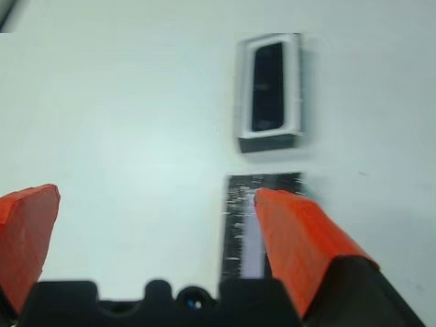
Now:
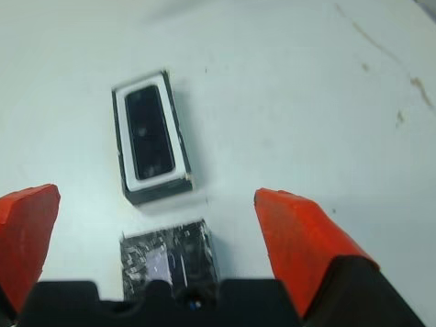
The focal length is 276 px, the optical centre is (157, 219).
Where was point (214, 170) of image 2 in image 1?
[323, 130]
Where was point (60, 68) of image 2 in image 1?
[189, 12]
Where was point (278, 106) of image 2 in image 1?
[404, 76]
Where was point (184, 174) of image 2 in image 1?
[294, 131]
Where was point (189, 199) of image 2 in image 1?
[294, 152]
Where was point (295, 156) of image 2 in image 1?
[407, 128]
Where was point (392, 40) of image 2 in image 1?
out of view
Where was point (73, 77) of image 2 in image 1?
[202, 22]
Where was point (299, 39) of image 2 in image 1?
out of view
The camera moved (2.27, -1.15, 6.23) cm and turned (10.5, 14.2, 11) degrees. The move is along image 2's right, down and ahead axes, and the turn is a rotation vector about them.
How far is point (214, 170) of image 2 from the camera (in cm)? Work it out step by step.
Match in image 1: (323, 130)
Lens distortion: small
With the camera's turn undone = (323, 130) rotated by (-10.5, -14.2, -11) degrees = (224, 170)
Disparity in x = 224 - 214 = 10 px
Pixels from centre = 224 - 157 = 67 px
Depth = (focal length * move right - pixels from centre * move ahead) / disparity = (276 * 2.27 - 67 * 6.23) / 10 = (626.52 - 417.41) / 10 = 209.11 / 10 = 20.9 cm
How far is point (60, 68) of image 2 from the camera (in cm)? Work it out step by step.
Match in image 1: (189, 12)
Lens distortion: small
With the camera's turn undone = (189, 12) rotated by (-10.5, -14.2, -11) degrees = (89, 83)
Disparity in x = 89 - 60 = 29 px
Pixels from centre = 89 - 157 = -68 px
Depth = (focal length * move right - pixels from centre * move ahead) / disparity = (276 * 2.27 - (-68) * 6.23) / 29 = (626.52 - (-423.64)) / 29 = 1050.16 / 29 = 36.2 cm
